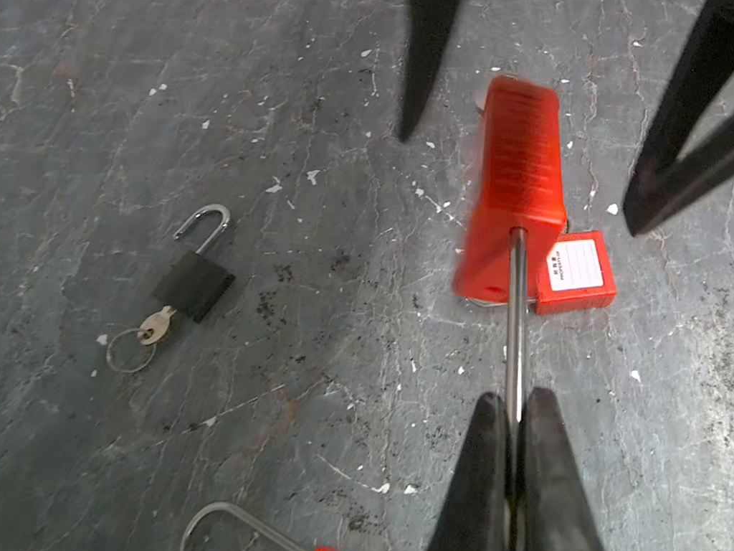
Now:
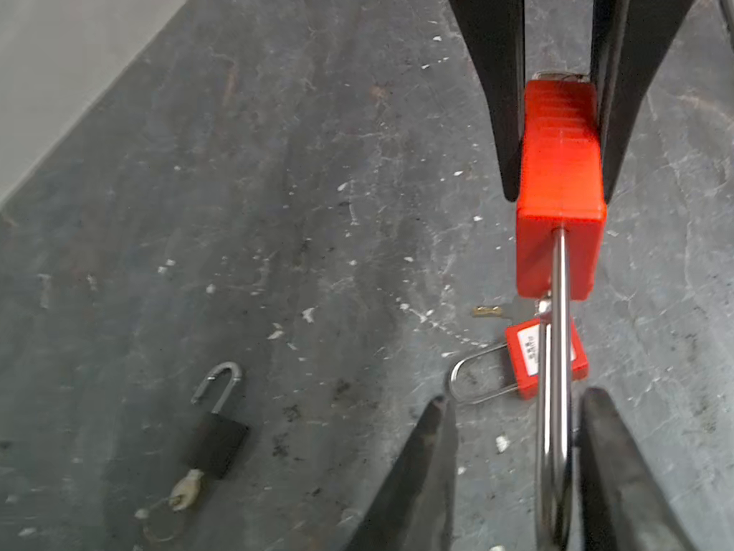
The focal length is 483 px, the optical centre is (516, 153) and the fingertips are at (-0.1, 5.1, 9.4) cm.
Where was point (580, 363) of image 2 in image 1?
[605, 290]
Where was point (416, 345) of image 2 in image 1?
[428, 234]
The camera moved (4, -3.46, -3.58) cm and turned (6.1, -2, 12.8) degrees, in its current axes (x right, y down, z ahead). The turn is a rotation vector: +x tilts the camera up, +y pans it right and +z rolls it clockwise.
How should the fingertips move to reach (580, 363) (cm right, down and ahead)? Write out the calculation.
Same point in image 1: (605, 290)
Lens distortion: small
With the camera's turn undone = (605, 290) rotated by (-6.1, 2, -12.8) degrees = (661, 322)
Disparity in x = 661 - 580 = 81 px
Pixels from centre = 661 - 516 = 145 px
Depth = (focal length * move right - pixels from centre * move ahead) / disparity = (483 * 4 - 145 * (-3.58)) / 81 = (1932 - (-519.1)) / 81 = 2451.1 / 81 = 30.3 cm
Right of the camera: about 4.0 cm
Down from the camera: about 12.3 cm
Offset = (right, down, depth) - fingertips = (4.0, 12.3, 30.3) - (-0.1, 5.1, 9.4) = (4.1, 7.2, 20.9) cm
Would the fingertips close on that exact spot? no
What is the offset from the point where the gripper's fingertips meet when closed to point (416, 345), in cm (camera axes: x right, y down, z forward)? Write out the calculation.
Same point in image 1: (428, 234)
Lens distortion: small
With the camera's turn undone = (428, 234) rotated by (-6.1, 2, -12.8) degrees = (469, 303)
Disparity in x = 469 - 416 = 53 px
Pixels from centre = 469 - 516 = -47 px
Depth = (focal length * move right - pixels from centre * move ahead) / disparity = (483 * 4 - (-47) * (-3.58)) / 53 = (1932 - 168.26) / 53 = 1763.74 / 53 = 33.3 cm
Right of the camera: about -6.9 cm
Down from the camera: about 12.4 cm
Offset = (right, down, depth) - fingertips = (-6.9, 12.4, 33.3) - (-0.1, 5.1, 9.4) = (-6.8, 7.3, 23.9) cm
Would the fingertips close on that exact spot? no
